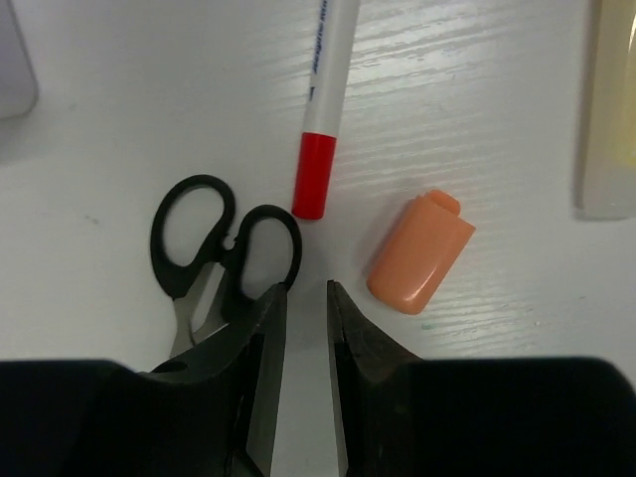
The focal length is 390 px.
* **jaw tips to the white pen @ (334, 83) forward along the gripper's pointing direction:** 0.053 m
* **the white pen @ (334, 83) left-right offset from the gripper axis:** right by 0.011 m
